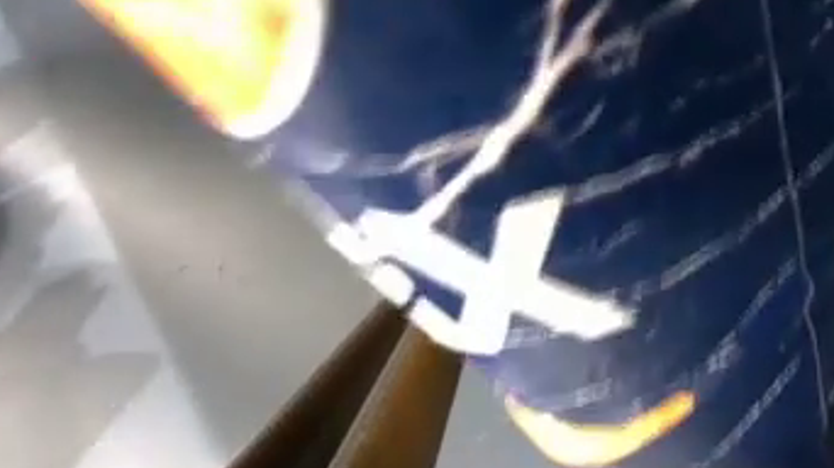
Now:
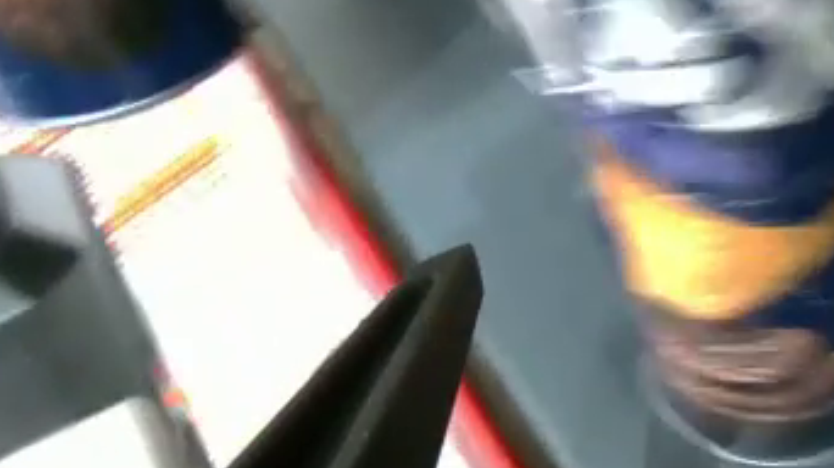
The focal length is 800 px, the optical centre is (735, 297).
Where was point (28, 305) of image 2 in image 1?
out of view
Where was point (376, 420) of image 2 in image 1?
on the gripper
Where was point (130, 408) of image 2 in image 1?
out of view
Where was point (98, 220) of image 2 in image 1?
out of view
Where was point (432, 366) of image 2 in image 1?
on the gripper
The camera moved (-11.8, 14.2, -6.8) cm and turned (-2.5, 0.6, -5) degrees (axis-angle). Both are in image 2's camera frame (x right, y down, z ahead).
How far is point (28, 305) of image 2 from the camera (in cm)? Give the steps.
Same point in image 1: out of view, so can't triangulate
Depth by eye ~ 38.7 cm
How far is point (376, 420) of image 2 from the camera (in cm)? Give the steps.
Same point in image 1: it moves with the camera, so can't triangulate
Depth by eye ~ 8.6 cm
